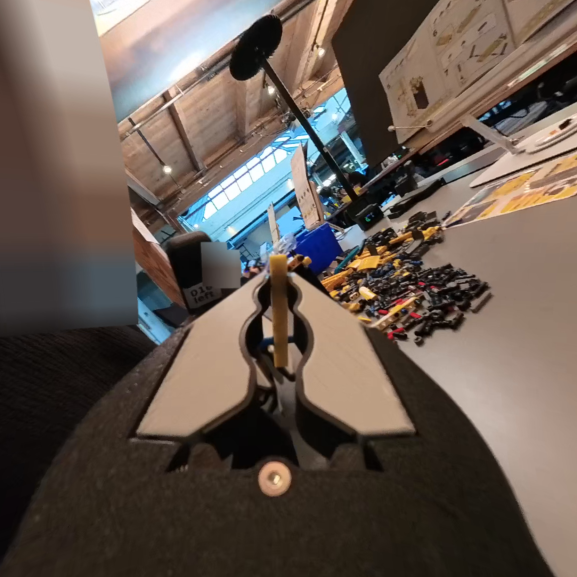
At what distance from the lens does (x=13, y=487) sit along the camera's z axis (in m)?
0.184

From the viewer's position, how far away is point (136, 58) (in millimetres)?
2294

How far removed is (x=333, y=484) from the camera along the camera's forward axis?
50mm

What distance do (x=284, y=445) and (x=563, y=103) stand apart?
14.783 feet

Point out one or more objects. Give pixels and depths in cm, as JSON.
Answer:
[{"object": "long yellow plastic beam", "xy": [279, 315], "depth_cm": 14.8}]

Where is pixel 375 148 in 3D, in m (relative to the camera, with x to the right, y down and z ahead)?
(0.177, -0.285, 0.600)

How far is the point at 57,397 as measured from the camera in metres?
0.265

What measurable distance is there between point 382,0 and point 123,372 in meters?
0.723

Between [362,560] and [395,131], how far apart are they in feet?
2.091

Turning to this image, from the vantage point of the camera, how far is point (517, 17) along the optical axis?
1.161ft

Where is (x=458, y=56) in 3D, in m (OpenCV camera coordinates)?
(0.238, -0.324, 0.420)

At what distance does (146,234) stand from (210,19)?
1.850 m

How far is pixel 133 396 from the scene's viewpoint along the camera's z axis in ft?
0.228

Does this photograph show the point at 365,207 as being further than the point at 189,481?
Yes

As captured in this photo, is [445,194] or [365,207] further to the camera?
[365,207]

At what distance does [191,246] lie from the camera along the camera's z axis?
272 millimetres

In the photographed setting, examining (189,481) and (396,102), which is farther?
(396,102)

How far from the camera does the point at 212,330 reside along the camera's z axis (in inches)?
3.68
